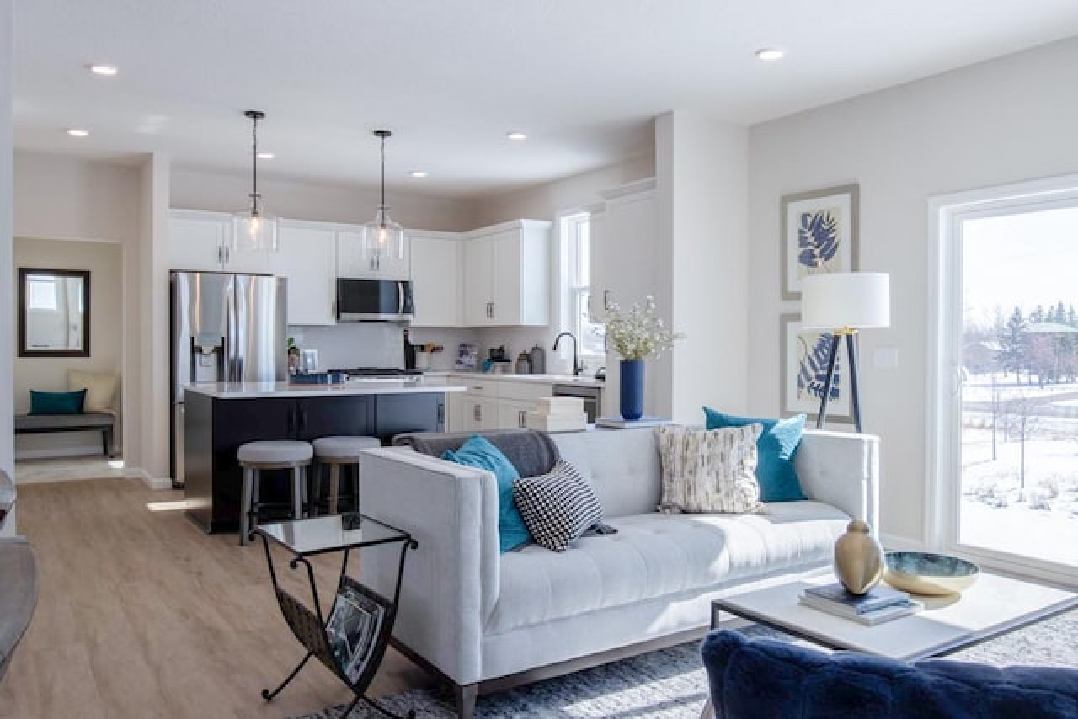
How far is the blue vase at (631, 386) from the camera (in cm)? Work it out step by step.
Edges: (632, 359), (631, 421)
Physical size ≈ 29.1 cm
Size in pixels = sqrt((632 - 631)^2 + (421 - 359)^2) = 62 px
Focal length ≈ 850 px
Distance from the camera = focal length * physical size / size in pixels = 850 * 29.1 / 62 = 399.0 cm
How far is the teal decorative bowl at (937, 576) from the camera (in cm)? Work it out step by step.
Edges: (884, 568), (976, 579)
Physical size ≈ 28.2 cm
Size in pixels = sqrt((976 - 884)^2 + (579 - 568)^2) = 93 px
Distance from the camera = focal length * physical size / size in pixels = 850 * 28.2 / 93 = 257.7 cm
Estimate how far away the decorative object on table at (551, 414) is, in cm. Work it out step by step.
Edges: (523, 417), (587, 417)
Physical size ≈ 28.2 cm
Size in pixels = 587 - 523 = 64 px
Distance from the camera = focal length * physical size / size in pixels = 850 * 28.2 / 64 = 374.5 cm
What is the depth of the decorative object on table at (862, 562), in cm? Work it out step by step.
Edges: (859, 519), (858, 596)
Physical size ≈ 21.4 cm
Size in pixels = sqrt((859 - 858)^2 + (596 - 519)^2) = 77 px
Distance from the camera = focal length * physical size / size in pixels = 850 * 21.4 / 77 = 236.2 cm
